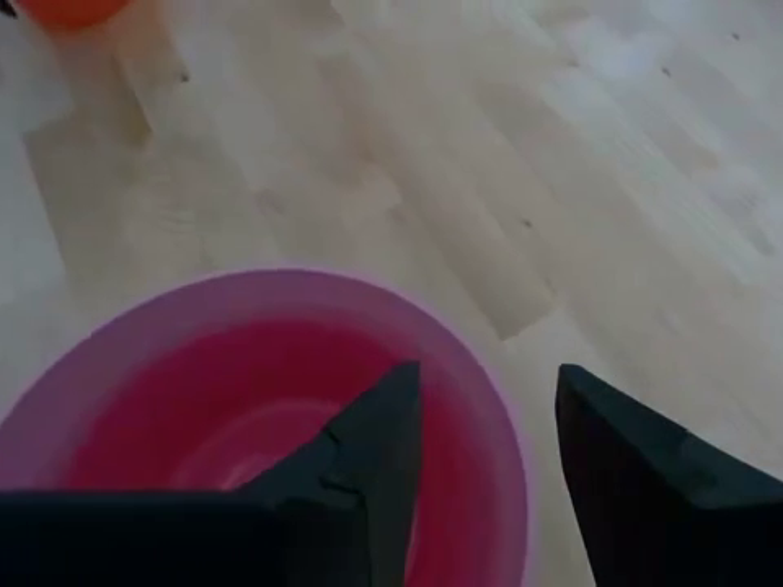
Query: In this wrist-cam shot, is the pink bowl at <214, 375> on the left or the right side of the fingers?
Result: Left.
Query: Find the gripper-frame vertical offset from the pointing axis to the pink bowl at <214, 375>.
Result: Down 3.8 centimetres.
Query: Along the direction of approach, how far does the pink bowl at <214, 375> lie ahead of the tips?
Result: About 7.3 centimetres.
